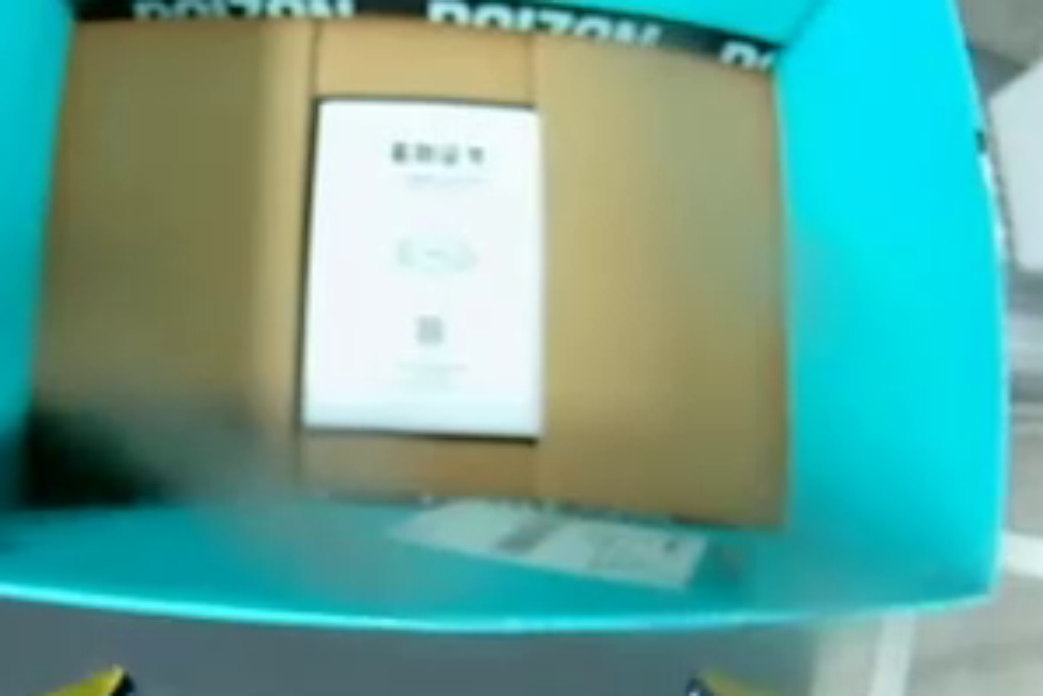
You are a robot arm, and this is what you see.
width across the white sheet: 112 mm
